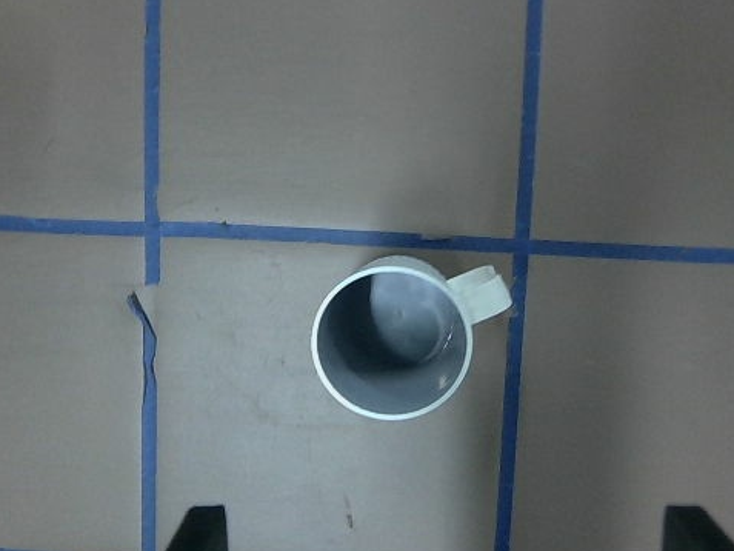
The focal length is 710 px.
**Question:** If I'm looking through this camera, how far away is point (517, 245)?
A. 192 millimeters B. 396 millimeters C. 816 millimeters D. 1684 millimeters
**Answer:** B

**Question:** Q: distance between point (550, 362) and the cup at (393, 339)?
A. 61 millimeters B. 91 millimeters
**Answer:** B

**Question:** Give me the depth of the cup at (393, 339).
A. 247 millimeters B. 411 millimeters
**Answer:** B

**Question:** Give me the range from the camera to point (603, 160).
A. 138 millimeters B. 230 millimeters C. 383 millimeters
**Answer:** C

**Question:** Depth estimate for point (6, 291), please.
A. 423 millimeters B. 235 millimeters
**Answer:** A

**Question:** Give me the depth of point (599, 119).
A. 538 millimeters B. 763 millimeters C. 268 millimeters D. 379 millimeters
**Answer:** D

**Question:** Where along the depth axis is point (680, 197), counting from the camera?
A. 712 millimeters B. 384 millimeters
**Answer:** B

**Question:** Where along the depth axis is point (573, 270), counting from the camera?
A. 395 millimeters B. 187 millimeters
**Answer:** A

